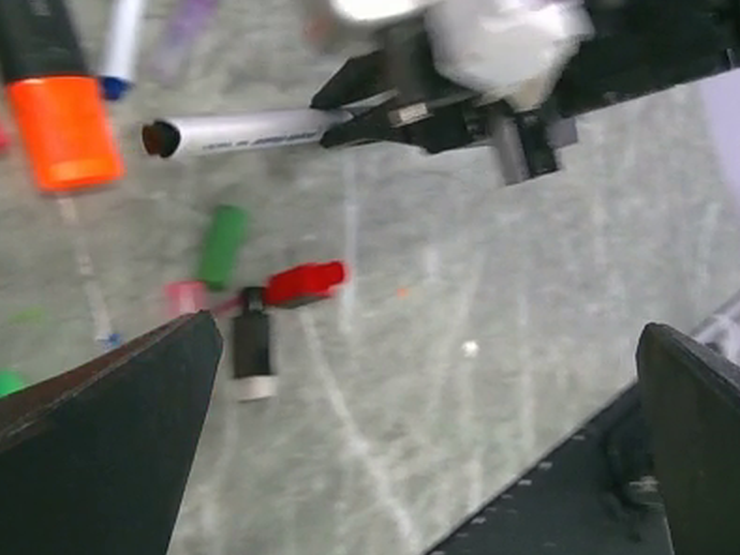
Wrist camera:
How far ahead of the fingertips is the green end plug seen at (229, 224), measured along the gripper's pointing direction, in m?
0.095 m from the fingertips.
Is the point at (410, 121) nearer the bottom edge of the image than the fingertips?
No.
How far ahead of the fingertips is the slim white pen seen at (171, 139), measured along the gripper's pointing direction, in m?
0.093 m from the fingertips.
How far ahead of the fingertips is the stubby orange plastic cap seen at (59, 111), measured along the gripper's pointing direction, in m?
0.092 m from the fingertips.
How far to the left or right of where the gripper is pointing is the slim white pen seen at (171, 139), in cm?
I'd say 8.6 cm to the left.
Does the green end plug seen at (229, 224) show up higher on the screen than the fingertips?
Yes.
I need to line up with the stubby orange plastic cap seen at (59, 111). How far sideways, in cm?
I'd say 11.7 cm to the left.
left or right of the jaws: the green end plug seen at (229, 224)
Left, judging by the image.
